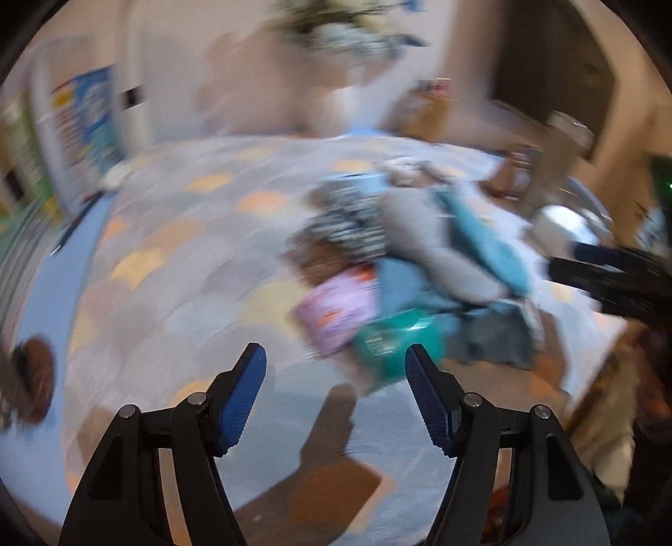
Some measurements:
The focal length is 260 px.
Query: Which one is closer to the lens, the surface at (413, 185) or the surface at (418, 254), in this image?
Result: That would be the surface at (418, 254).
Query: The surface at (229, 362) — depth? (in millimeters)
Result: Looks like 148 mm.
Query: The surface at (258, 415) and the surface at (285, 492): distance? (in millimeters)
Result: Looks like 48 mm.
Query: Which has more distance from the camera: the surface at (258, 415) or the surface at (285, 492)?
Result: Farther: the surface at (258, 415)
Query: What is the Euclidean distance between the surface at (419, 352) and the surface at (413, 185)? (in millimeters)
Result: 248 mm
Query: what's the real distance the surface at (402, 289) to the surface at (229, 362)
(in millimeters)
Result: ~125 mm
